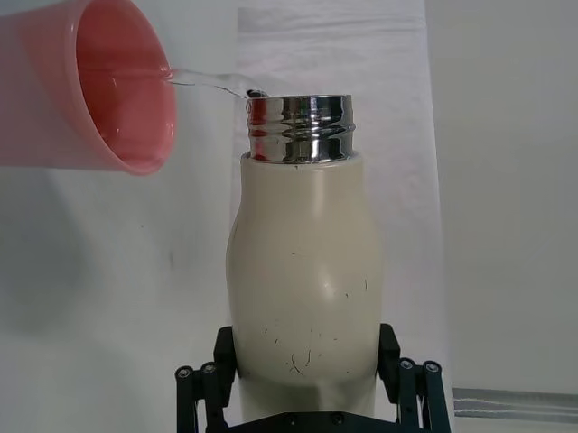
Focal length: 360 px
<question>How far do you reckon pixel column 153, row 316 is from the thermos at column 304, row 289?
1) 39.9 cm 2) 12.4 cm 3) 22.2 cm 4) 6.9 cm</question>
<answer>3</answer>
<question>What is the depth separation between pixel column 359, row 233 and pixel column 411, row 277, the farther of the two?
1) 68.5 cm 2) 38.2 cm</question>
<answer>2</answer>
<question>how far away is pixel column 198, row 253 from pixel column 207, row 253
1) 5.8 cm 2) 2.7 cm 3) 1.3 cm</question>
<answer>2</answer>
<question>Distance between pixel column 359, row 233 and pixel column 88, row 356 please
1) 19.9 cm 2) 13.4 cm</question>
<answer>1</answer>
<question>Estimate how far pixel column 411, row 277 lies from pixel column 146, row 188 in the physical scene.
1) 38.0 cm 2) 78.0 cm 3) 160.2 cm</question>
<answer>1</answer>
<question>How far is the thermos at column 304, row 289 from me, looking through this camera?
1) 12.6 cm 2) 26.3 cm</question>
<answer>1</answer>
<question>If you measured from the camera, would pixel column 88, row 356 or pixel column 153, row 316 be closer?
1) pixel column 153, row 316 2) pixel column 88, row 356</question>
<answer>2</answer>
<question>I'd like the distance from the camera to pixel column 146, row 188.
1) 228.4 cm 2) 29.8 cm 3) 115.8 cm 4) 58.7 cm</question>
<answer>2</answer>
